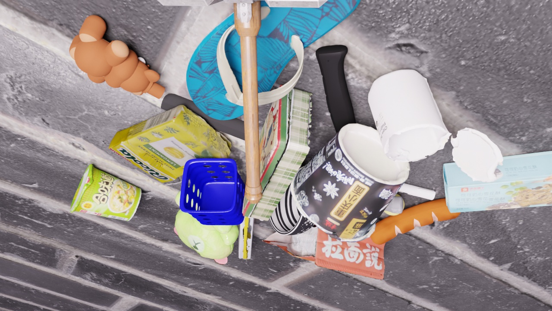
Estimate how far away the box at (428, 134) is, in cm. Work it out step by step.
Endpoints: (380, 76), (490, 182)
Real span: about 18.6 cm
Span in pixels = sqrt((490 - 380)^2 + (182 - 76)^2) = 153 px
Focal length: about 400 px
Depth = focal length * real span / span in pixels = 400 * 18.6 / 153 = 48.6 cm
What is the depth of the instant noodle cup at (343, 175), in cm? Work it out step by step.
Endpoints: (299, 210), (377, 132)
Real span: about 15.1 cm
Span in pixels = sqrt((377 - 299)^2 + (210 - 132)^2) = 110 px
Depth = focal length * real span / span in pixels = 400 * 15.1 / 110 = 54.9 cm
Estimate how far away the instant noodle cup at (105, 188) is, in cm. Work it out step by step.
Endpoints: (78, 186), (135, 212)
Real span: about 12.4 cm
Span in pixels = sqrt((135 - 78)^2 + (212 - 186)^2) = 63 px
Depth = focal length * real span / span in pixels = 400 * 12.4 / 63 = 78.7 cm
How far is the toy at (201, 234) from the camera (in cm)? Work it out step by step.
Endpoints: (173, 229), (233, 246)
Real span: about 12.4 cm
Span in pixels = sqrt((233 - 173)^2 + (246 - 229)^2) = 62 px
Depth = focal length * real span / span in pixels = 400 * 12.4 / 62 = 80.0 cm
